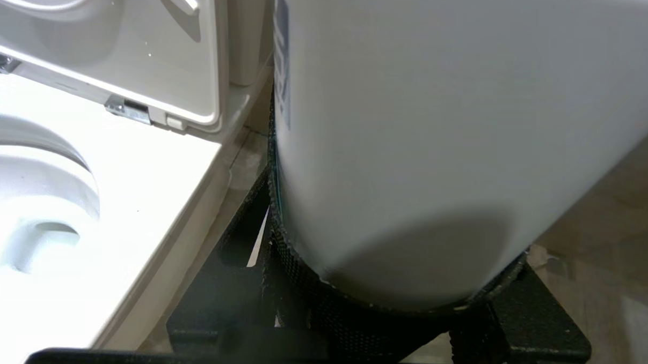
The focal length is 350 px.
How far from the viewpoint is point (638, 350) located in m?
0.896

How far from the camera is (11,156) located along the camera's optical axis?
45.3cm

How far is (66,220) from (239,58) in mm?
377

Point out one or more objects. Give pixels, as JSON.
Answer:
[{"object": "fat white bottle", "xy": [438, 142]}]

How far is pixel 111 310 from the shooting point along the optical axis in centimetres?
33.8

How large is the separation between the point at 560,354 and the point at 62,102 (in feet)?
1.739

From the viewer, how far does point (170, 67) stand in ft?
1.206

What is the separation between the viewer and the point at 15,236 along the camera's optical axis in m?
0.497

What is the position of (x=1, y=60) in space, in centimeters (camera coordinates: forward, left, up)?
(41.1, 38.2, 14.4)

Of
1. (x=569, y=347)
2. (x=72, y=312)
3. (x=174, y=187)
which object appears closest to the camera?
(x=569, y=347)

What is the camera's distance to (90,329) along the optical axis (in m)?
0.326

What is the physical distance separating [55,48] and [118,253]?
237mm

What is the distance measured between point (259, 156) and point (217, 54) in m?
0.615

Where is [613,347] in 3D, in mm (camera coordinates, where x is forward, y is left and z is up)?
(894, -769, -439)

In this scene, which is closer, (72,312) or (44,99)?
(72,312)

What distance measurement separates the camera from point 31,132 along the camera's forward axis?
0.427 meters

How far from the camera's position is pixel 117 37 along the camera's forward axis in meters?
0.354

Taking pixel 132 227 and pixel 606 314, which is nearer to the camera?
pixel 132 227
